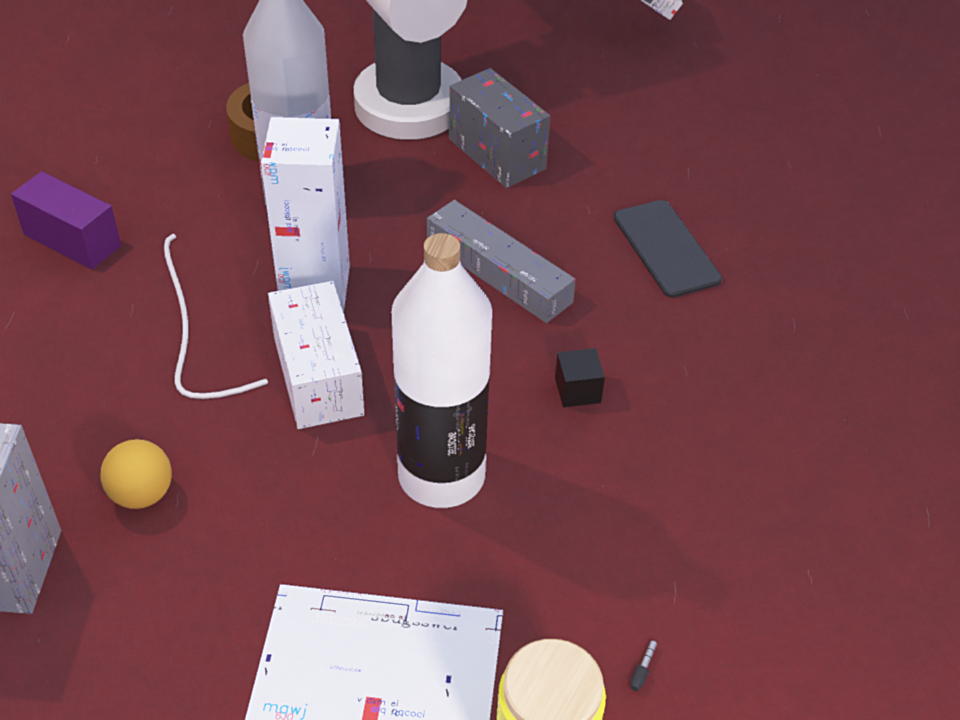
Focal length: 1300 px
[request] how much further is the block located at (66, 219) than the bottle located at (441, 378) from the cam
Answer in centimetres. Reply in plain English.
[reply] The distance from the camera to the block located at (66, 219) exceeds that to the bottle located at (441, 378) by 32 cm.
[request] The cube located at (579, 377) — depth (centimetres)? Reply in plain English.
[reply] Looking through the camera, the cube located at (579, 377) is about 134 cm away.
[request] Is it the case that point (27, 574) lies farther from the camera than point (576, 155)?
[reply] No
